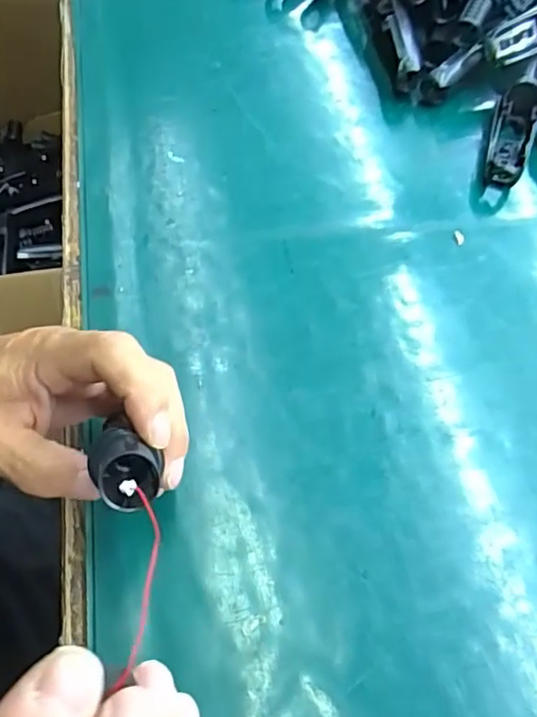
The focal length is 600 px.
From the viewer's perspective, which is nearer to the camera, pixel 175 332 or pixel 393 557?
pixel 393 557

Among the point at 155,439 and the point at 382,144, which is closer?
the point at 155,439

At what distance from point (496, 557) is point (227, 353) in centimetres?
19.7

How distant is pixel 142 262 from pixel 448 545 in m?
0.269

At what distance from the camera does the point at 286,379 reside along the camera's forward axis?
0.383 metres

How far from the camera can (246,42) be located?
56.7cm

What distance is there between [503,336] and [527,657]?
197 mm

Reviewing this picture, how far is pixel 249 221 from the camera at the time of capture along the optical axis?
0.449 m

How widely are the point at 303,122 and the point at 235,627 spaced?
1.283 feet

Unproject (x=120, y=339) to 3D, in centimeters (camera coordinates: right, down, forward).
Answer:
(-6.2, -0.8, 24.6)

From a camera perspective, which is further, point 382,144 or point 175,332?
point 382,144

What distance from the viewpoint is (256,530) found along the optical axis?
331 millimetres

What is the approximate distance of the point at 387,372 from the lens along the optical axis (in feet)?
1.291

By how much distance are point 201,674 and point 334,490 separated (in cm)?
12.4

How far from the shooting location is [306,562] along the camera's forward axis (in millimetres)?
325

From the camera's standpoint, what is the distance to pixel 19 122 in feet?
3.152

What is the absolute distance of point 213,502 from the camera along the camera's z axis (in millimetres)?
336

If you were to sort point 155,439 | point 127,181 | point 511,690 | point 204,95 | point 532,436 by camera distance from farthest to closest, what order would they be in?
1. point 204,95
2. point 127,181
3. point 532,436
4. point 511,690
5. point 155,439

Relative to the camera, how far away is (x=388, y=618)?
0.315m

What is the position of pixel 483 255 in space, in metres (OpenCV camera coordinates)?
(0.150, -0.071, 0.450)

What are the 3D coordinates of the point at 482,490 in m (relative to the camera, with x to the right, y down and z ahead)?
(0.123, 0.078, 0.358)

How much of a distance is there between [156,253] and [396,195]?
0.184m

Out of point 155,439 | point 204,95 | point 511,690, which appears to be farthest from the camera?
point 204,95
